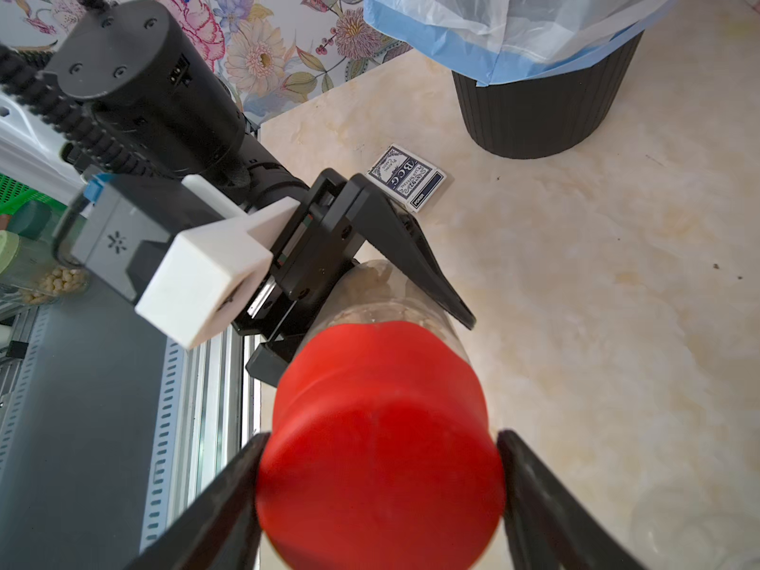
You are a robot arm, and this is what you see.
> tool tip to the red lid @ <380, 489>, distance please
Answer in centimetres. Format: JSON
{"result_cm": 1.6}
